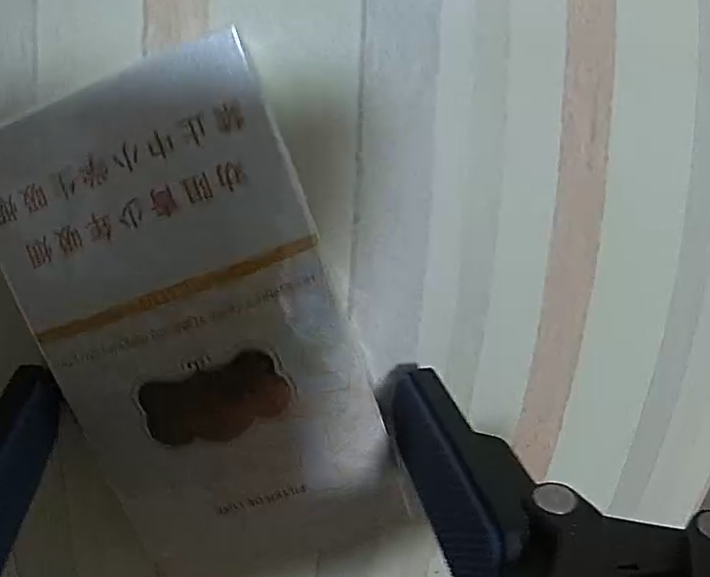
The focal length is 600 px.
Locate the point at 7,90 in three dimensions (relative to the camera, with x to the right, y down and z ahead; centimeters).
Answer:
(-6.3, -3.6, 9.3)

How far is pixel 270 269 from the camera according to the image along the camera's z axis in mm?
104

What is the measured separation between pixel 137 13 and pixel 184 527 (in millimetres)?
104

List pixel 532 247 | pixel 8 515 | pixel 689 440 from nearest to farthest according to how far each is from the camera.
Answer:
pixel 8 515 < pixel 532 247 < pixel 689 440

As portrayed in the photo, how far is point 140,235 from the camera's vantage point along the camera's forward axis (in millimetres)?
96

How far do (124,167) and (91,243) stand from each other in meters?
0.014

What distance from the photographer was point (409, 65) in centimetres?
10.6

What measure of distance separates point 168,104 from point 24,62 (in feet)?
0.100

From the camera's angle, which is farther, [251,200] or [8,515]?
[251,200]

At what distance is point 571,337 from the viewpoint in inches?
5.20

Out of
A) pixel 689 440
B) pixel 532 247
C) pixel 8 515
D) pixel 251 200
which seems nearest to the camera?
pixel 8 515

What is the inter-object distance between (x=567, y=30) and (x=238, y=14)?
0.218 feet

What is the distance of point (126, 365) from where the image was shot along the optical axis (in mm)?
103

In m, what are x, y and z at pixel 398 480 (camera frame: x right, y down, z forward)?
(0.011, 0.042, 0.127)

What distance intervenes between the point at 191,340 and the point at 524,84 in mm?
81

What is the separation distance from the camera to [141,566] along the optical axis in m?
0.135

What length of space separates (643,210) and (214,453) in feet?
0.349

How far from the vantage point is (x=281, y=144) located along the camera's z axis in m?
0.100

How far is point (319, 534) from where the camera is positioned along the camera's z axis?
0.127m

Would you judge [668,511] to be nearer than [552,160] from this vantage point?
No

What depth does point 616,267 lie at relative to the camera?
0.129 meters

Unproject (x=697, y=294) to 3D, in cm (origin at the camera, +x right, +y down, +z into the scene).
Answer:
(9.0, 0.4, 13.8)
